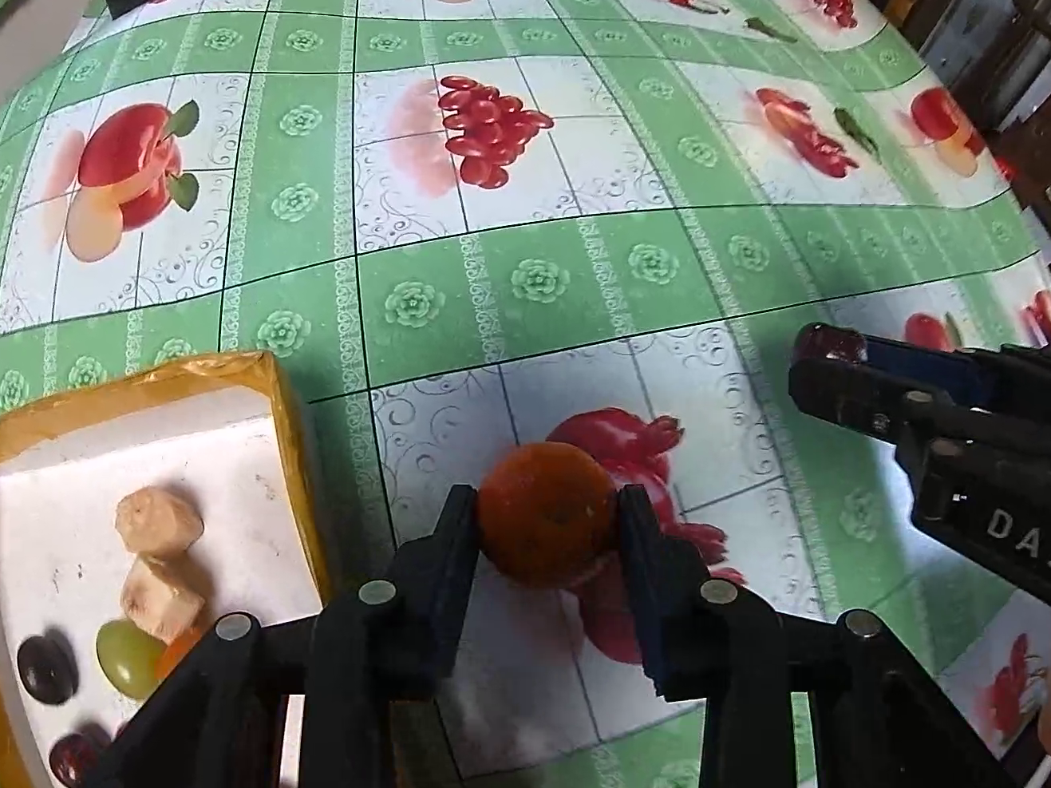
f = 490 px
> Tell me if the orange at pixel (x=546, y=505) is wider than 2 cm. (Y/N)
Y
